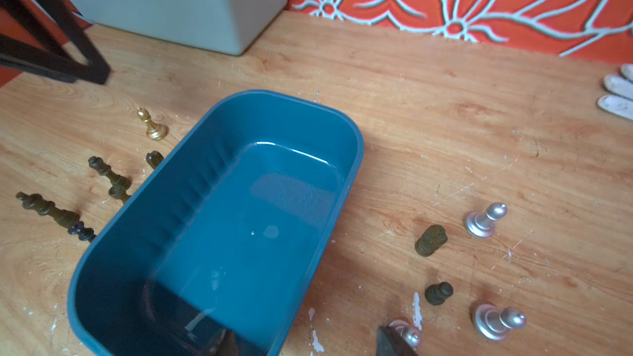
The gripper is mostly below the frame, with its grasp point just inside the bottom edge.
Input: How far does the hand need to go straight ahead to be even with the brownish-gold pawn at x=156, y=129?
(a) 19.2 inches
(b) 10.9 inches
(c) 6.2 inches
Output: (b)
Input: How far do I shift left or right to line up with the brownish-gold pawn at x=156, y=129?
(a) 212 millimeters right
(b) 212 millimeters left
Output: (b)
